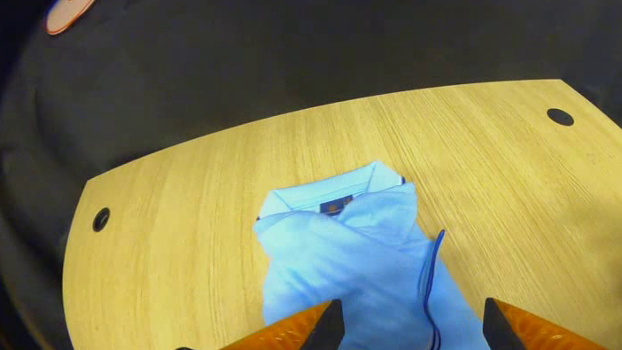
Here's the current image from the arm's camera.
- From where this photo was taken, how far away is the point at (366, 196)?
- Its depth is about 11.9 inches.
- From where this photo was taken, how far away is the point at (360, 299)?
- Its depth is about 8.8 inches.
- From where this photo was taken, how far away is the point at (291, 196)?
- Its depth is about 14.2 inches.
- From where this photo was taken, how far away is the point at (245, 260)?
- Its depth is about 11.9 inches.
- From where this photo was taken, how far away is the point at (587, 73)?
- Its depth is about 13.3 inches.
